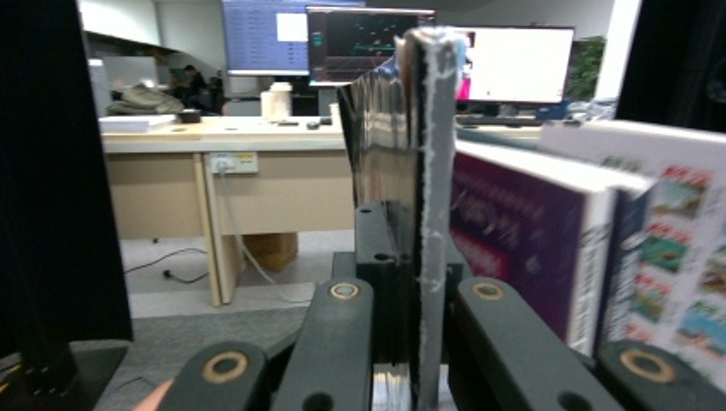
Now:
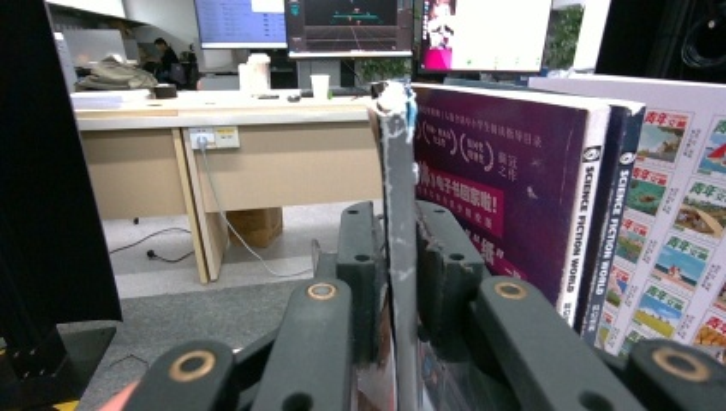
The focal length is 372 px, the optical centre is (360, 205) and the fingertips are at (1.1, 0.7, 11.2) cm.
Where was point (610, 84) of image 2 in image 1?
[626, 138]
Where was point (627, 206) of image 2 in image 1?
[645, 265]
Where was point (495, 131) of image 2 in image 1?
[497, 192]
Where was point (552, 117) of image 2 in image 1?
[553, 192]
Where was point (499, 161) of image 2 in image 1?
[501, 224]
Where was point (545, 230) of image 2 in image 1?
[547, 305]
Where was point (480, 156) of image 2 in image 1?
[482, 215]
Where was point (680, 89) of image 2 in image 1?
[701, 146]
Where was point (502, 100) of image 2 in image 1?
[502, 167]
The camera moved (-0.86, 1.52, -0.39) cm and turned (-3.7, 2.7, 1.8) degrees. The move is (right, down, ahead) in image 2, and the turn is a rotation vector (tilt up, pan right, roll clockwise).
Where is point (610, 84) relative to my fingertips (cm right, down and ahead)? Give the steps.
In image 1: (626, 138)
Lens distortion: small
With the camera's turn undone = (626, 138) rotated by (3.7, -2.7, -1.8) degrees = (601, 107)
Shift in y = 107 - 84 = 23 px
Pixels from centre = 107 - 205 = -98 px
Depth = (focal length * move down - pixels from centre * move ahead) / shift = (372 * 1.52 - (-98) * (-0.39)) / 23 = (565.44 - 38.22) / 23 = 527.22 / 23 = 22.9 cm
Right of the camera ~ 15.6 cm
Down from the camera ~ -7.6 cm
From the fingertips = (right, down, depth) - fingertips = (15.6, -7.6, 22.9) - (1.1, 0.7, 11.2) = (14.5, -8.3, 11.7) cm
Between the fingers? no
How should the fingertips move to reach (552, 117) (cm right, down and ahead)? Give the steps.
In image 1: (553, 192)
Lens distortion: small
With the camera's turn undone = (553, 192) rotated by (3.7, -2.7, -1.8) degrees = (531, 163)
Shift in y = 163 - 117 = 46 px
Pixels from centre = 163 - 205 = -42 px
Depth = (focal length * move down - pixels from centre * move ahead) / shift = (372 * 1.52 - (-42) * (-0.39)) / 46 = (565.44 - 16.38) / 46 = 549.06 / 46 = 11.9 cm
Right of the camera = (x - centre x) * depth / focal length = (552 - 360) * 11.9 / 372 = 6.1 cm
Down from the camera = (y - centre y) * depth / focal length = (117 - 205) * 11.9 / 372 = -2.8 cm
From the fingertips = (right, down, depth) - fingertips = (6.1, -2.8, 11.9) - (1.1, 0.7, 11.2) = (5.0, -3.5, 0.7) cm
Between the fingers? no
